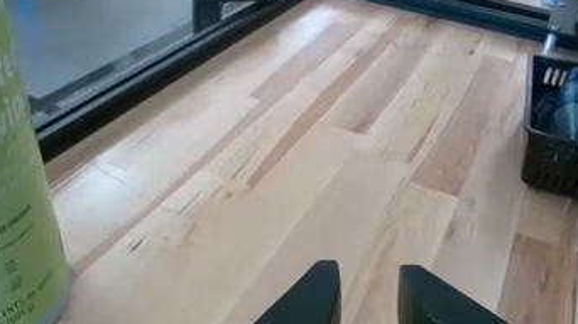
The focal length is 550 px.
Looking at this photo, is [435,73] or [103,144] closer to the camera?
[103,144]

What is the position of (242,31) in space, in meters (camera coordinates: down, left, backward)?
(-0.142, 0.050, -0.615)

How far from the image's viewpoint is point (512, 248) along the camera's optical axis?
35.2 cm

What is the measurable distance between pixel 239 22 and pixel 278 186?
0.282 meters

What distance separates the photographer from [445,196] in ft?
1.303

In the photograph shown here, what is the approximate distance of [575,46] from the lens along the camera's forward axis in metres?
0.653

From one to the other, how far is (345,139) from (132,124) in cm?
17.4

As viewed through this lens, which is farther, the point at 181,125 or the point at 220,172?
the point at 181,125

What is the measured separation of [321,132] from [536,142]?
16.9 centimetres

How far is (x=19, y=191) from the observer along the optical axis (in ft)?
0.769

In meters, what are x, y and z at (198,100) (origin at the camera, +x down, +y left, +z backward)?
(-0.054, 0.079, -0.494)

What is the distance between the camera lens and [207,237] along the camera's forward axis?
1.140 feet

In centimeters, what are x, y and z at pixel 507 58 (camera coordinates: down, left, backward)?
(-12.0, -25.3, -62.7)

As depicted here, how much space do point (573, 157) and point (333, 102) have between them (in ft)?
0.698

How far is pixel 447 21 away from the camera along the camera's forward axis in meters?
0.715

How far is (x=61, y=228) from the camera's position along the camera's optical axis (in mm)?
346

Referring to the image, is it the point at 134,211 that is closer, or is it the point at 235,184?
the point at 134,211

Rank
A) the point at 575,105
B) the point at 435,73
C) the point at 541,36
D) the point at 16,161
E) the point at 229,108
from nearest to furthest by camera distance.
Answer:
1. the point at 16,161
2. the point at 575,105
3. the point at 229,108
4. the point at 435,73
5. the point at 541,36

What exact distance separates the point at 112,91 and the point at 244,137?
118 mm

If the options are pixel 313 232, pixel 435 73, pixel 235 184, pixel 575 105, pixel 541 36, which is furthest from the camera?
pixel 541 36

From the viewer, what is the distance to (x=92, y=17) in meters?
2.958

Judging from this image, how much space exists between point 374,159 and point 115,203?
7.70 inches

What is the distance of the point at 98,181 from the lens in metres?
0.389
